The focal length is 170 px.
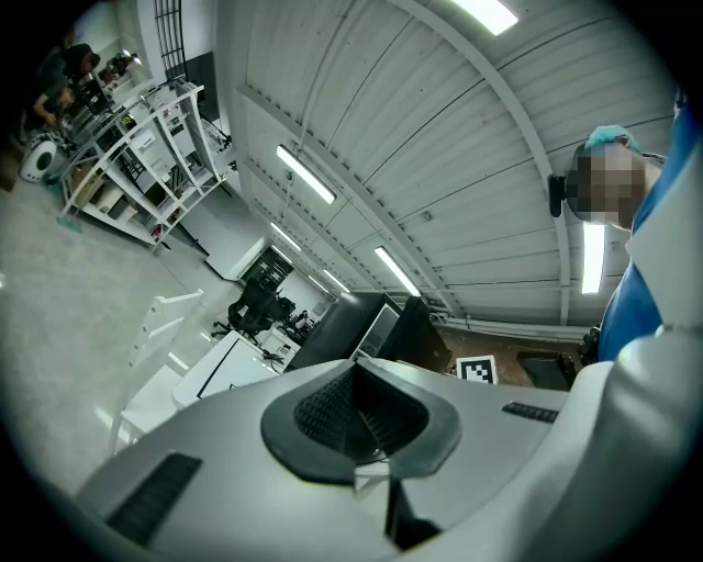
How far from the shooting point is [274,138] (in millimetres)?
2156

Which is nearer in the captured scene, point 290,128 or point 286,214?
point 290,128

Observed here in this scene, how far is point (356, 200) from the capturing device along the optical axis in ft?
7.40

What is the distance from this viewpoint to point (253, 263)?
4.48m

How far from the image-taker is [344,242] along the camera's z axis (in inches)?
149.96

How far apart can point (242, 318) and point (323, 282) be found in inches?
113.50

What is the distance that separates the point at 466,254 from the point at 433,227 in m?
0.59

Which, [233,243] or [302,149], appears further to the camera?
[233,243]

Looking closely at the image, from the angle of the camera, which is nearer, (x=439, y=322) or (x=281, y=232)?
(x=439, y=322)

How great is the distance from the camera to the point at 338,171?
2.05 meters

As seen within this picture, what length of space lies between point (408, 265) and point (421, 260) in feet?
1.32

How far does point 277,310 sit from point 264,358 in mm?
2693

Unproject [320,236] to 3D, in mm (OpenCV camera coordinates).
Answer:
(-762, -1023, 3854)

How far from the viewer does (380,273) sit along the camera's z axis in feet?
13.15

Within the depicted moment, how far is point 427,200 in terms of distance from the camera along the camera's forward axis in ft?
5.85

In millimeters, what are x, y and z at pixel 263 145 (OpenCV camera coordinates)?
(-1688, -2547, 2420)

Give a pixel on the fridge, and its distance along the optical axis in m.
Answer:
[352,325], 0.495 m

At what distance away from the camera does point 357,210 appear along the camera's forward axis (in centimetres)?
265.9
